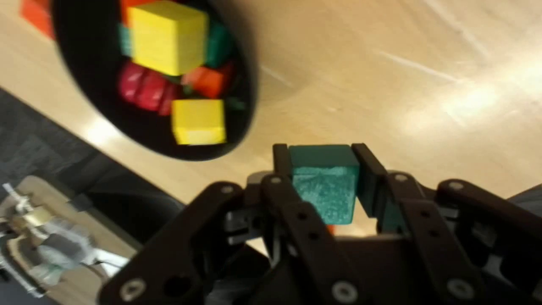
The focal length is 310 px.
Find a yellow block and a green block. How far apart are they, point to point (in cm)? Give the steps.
Yellow block: at (170, 24), depth: about 20.2 cm
Green block: at (324, 163), depth: about 14.9 cm
Difference across the image: about 12.7 cm
Depth difference = 20.2 - 14.9 = 5.3 cm
Distance = sqrt(difference across the image^2 + depth difference^2) = sqrt(12.7^2 + 5.3^2) = 13.8 cm
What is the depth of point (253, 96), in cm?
23.1
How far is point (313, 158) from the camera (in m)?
0.153
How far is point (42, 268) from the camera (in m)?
1.130
